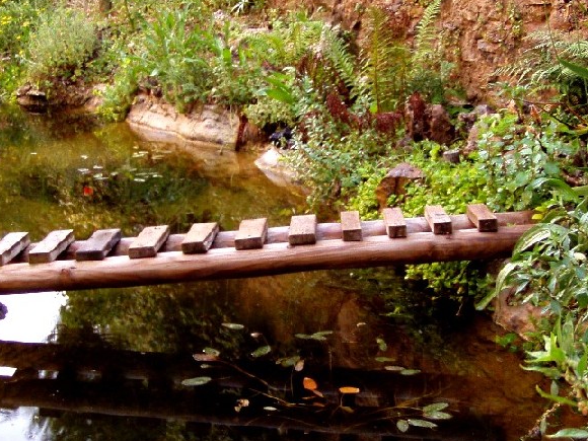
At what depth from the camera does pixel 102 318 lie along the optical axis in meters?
5.22

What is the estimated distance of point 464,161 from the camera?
5719 millimetres

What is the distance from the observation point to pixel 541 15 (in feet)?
22.1

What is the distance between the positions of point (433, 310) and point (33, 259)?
232 centimetres

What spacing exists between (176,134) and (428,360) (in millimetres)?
6089

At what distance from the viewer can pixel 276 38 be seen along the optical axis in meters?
9.18

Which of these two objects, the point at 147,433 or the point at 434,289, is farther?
the point at 434,289

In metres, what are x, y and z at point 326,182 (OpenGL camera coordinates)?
(0.26, 0.29, -6.80)

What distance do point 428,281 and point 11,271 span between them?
100 inches

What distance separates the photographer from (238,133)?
9.12 metres

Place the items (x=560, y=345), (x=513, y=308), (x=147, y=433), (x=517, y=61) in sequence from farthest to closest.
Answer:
1. (x=517, y=61)
2. (x=513, y=308)
3. (x=147, y=433)
4. (x=560, y=345)

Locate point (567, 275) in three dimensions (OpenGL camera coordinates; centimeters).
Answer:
(111, -22, -353)

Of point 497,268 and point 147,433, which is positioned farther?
point 497,268

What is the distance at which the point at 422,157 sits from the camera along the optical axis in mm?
6285

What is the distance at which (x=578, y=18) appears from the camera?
6.26m

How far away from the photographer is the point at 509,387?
4.18 metres

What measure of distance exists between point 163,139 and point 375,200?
4317mm

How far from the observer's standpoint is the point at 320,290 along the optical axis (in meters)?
5.50

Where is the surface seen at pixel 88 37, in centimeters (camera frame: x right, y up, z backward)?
(-292, 261, -1222)

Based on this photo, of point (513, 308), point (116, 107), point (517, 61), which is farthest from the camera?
point (116, 107)

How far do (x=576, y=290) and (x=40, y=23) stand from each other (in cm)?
1177

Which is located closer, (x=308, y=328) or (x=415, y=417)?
(x=415, y=417)

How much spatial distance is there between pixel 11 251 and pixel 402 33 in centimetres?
507
